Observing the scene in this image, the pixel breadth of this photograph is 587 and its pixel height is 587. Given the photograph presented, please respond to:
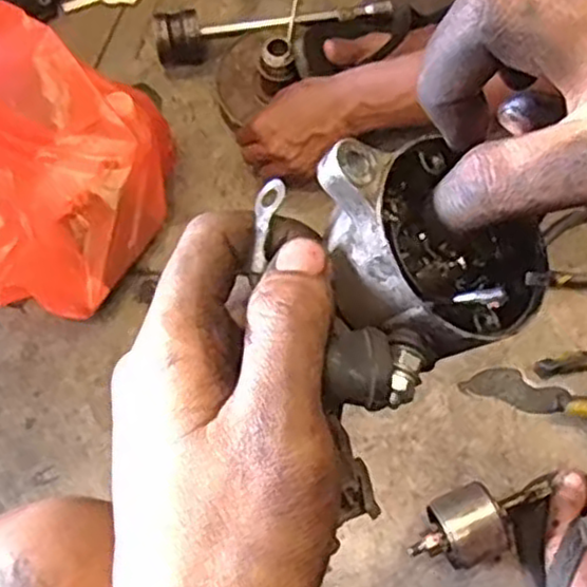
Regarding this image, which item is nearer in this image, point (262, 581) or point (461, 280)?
point (262, 581)

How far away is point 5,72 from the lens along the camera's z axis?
2.277ft

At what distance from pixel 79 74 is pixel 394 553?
0.536m

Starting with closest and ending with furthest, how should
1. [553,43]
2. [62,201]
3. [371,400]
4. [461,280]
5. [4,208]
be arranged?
[553,43], [371,400], [461,280], [4,208], [62,201]

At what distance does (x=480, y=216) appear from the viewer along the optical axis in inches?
7.57

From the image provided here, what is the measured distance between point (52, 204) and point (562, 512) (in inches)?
20.70

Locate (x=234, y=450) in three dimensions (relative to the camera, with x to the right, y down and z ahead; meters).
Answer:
(-0.014, 0.037, 0.182)

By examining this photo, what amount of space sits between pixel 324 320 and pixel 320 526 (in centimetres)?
5.1

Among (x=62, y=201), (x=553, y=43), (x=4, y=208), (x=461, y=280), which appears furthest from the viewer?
(x=62, y=201)

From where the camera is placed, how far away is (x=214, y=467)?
7.23 inches

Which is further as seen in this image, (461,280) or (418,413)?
(418,413)

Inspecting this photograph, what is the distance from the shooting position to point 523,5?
0.569 feet

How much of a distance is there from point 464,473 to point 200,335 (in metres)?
0.550

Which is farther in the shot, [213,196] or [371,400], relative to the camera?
[213,196]

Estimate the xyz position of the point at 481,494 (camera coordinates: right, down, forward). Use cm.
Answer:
(15.9, 17.0, 64.0)

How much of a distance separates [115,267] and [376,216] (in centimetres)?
55.8

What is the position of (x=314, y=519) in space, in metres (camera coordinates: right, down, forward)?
(0.005, 0.055, 0.184)

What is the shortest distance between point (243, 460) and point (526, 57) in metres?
0.118

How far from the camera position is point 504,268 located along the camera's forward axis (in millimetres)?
230

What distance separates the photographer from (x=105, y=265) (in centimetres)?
71.4

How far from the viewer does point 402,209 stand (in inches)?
8.96

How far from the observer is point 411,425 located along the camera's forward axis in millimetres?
713

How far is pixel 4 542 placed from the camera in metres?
0.285
